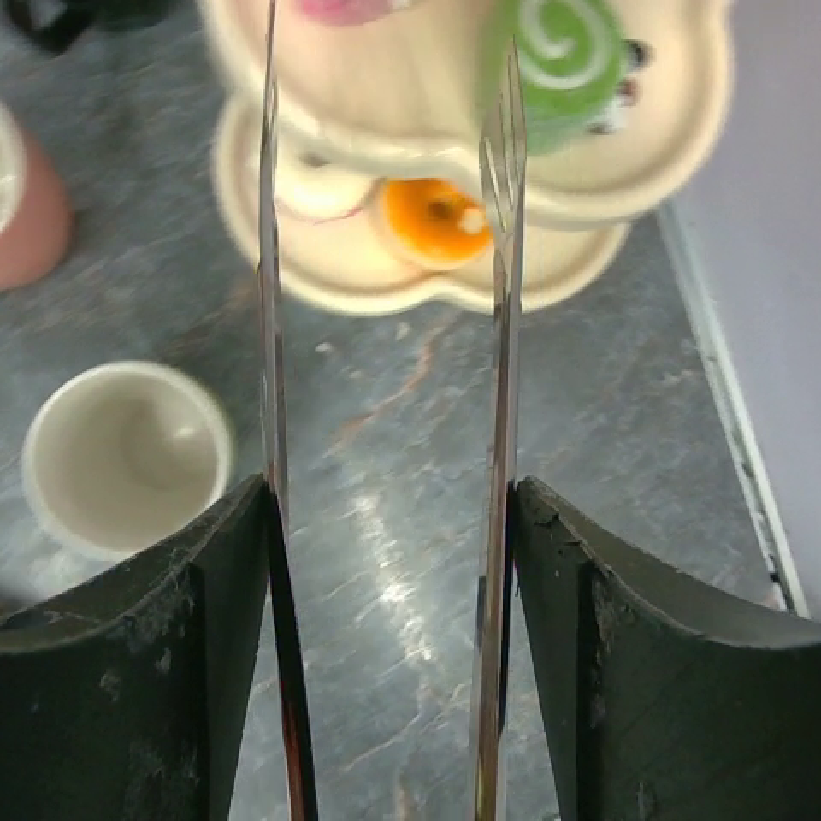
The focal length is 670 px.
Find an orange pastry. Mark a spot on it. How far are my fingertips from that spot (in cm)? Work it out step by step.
Where the fingertips would meet: at (391, 492), depth ≈ 14.9 cm
Orange pastry: at (431, 223), depth ≈ 36.9 cm
Forward = object depth - fingertip depth = 36.9 - 14.9 = 22.0 cm
Right of the fingertips ≈ 1.9 cm
Down from the fingertips ≈ -12.2 cm
Distance = √(forward² + right² + down²) = √(22.0² + 1.9² + (-12.2)²) = 25.2 cm
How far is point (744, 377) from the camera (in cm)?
48.1
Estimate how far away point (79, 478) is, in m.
0.312
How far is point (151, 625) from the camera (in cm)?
7.6
